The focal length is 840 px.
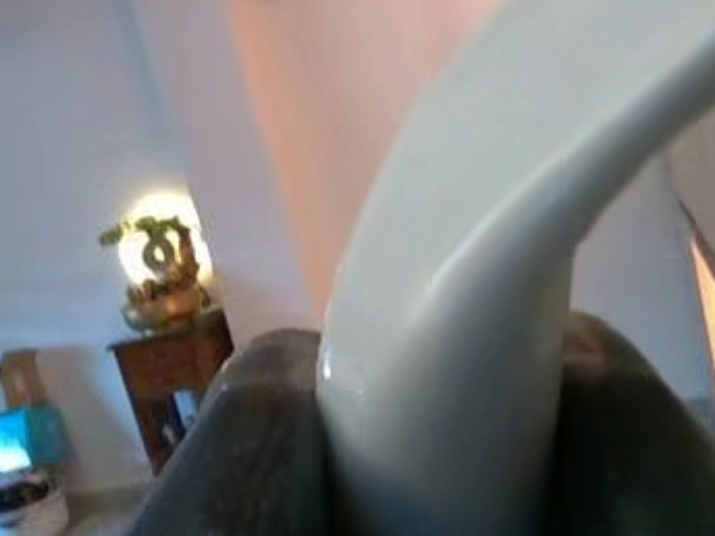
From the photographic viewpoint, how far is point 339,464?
0.225 ft

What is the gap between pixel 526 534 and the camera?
0.07 m

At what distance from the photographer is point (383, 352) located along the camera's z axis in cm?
6.5

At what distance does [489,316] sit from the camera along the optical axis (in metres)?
0.06

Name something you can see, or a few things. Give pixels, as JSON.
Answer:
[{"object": "lit lamp", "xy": [165, 254]}]

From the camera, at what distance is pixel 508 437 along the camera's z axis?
2.51 inches
